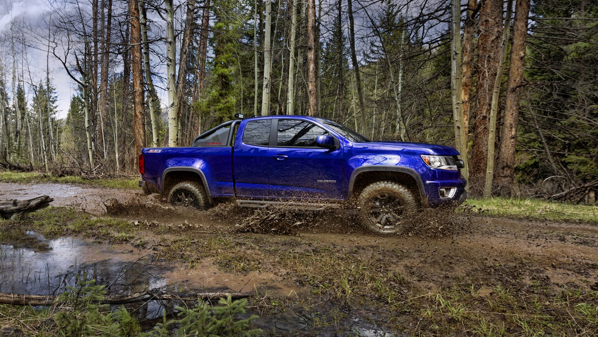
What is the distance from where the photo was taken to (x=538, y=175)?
13.0m

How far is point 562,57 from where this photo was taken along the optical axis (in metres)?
10.7

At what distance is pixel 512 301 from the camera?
9.02ft

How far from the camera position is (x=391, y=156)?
4910 mm

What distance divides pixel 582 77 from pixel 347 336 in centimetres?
1080

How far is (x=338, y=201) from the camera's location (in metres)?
5.21

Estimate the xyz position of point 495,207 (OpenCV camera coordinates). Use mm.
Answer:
(4498, 891, 7264)

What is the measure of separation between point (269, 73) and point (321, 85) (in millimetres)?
15591

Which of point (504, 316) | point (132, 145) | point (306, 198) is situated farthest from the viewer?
point (132, 145)

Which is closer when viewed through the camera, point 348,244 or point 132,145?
point 348,244

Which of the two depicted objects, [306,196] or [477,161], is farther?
[477,161]

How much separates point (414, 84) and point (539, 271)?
27.0 feet

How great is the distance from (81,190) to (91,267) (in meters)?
8.01

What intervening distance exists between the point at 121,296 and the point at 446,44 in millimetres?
10613

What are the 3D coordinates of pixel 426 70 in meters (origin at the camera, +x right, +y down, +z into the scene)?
(7.37, -5.64, 18.49)

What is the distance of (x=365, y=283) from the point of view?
320 centimetres

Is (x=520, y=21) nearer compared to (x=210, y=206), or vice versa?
(x=210, y=206)

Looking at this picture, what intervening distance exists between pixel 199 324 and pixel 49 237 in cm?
449

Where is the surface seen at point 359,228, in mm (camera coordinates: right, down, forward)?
(1012, 983, 5330)

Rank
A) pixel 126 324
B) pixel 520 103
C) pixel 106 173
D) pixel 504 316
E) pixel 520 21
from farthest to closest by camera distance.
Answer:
pixel 106 173 → pixel 520 103 → pixel 520 21 → pixel 504 316 → pixel 126 324

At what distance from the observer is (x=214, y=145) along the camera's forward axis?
20.2 feet

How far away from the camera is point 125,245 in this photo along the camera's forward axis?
15.3 ft

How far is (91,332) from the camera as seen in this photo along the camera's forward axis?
6.62 ft
